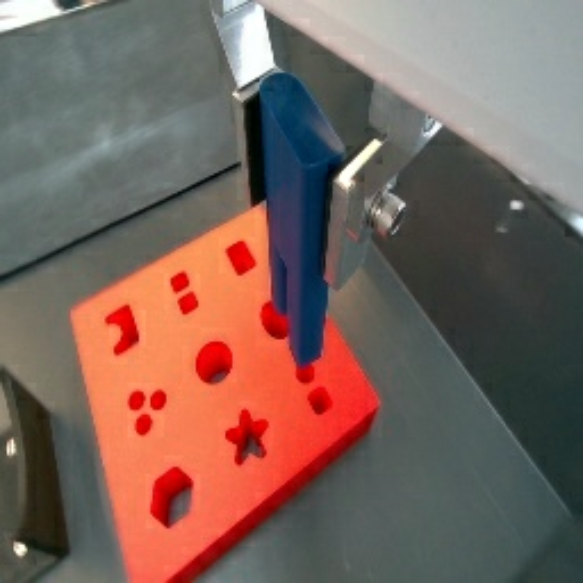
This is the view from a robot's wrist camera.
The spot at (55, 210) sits 46.7 centimeters from the camera.
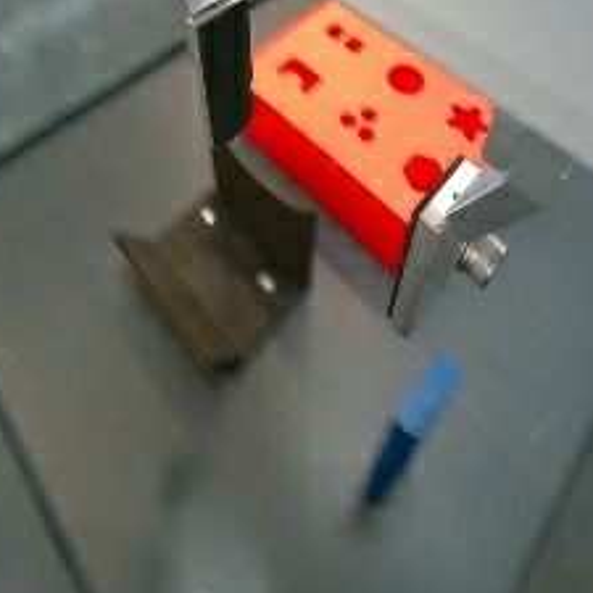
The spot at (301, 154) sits 36.9 centimeters from the camera.
